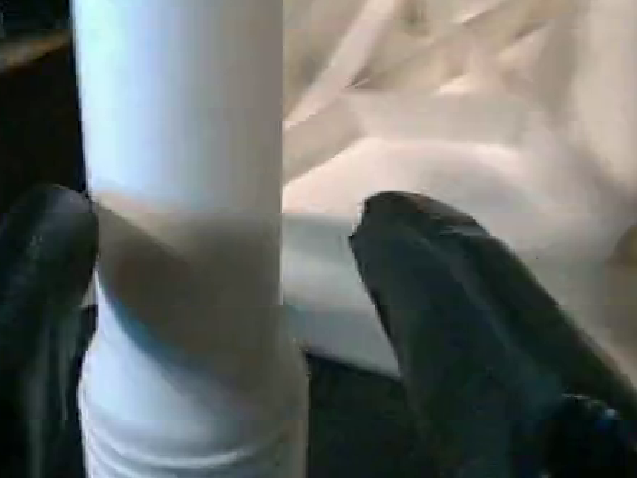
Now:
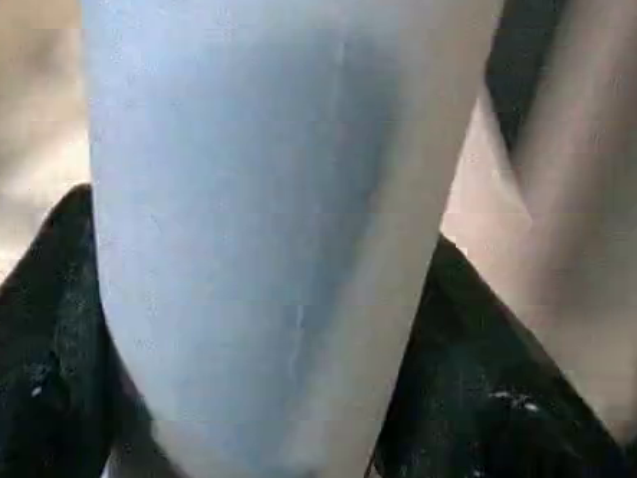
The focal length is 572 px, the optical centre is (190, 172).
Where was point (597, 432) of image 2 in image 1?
on the gripper
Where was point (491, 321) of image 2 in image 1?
on the gripper
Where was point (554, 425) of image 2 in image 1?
on the gripper
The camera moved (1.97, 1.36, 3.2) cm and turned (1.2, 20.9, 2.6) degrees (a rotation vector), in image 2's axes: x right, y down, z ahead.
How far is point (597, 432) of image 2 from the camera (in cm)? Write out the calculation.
Same point in image 1: it moves with the camera, so can't triangulate
Depth ~ 5.7 cm
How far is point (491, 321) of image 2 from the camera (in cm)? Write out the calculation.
Same point in image 1: it moves with the camera, so can't triangulate
Depth ~ 7.0 cm
